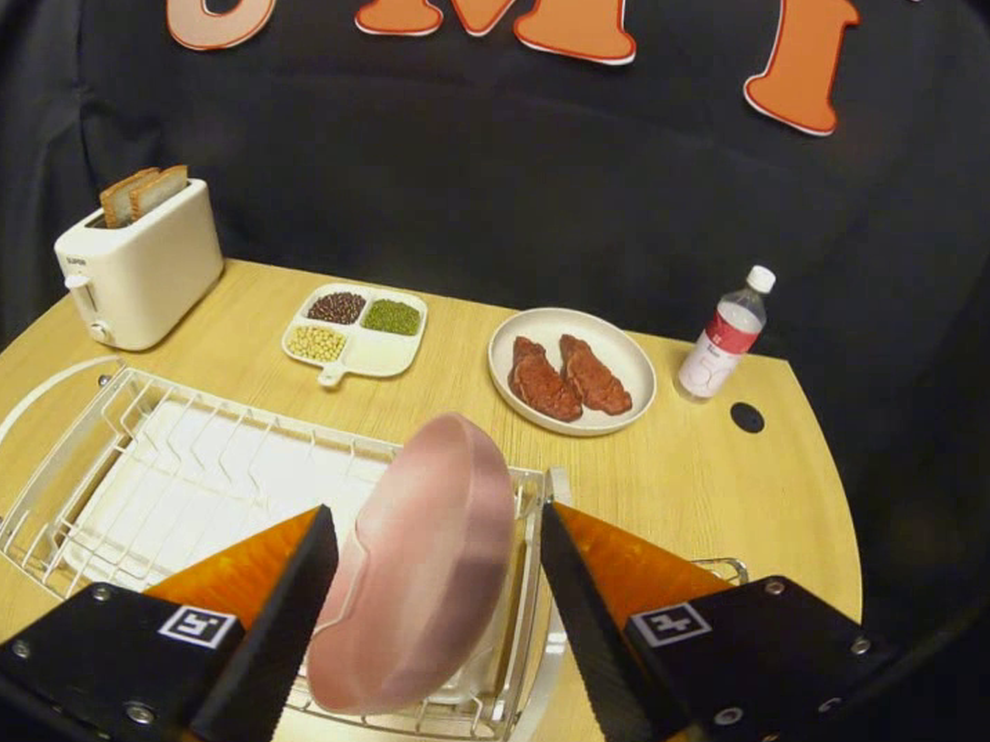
[request] In the picture, would the small divided dish at (374, 353) be moved right or left to get to the white dish rack at (177, 470)?
a: right b: left
[reply] b: left
[request] With the small divided dish at (374, 353) as the goal, is the required motion of the white toaster to the left or to the right in the image?
a: right b: left
[reply] a: right
[request] Is the small divided dish at (374, 353) too wide to be grasped by fingers that can open only to 30 cm?
a: Yes b: No
[reply] b: No
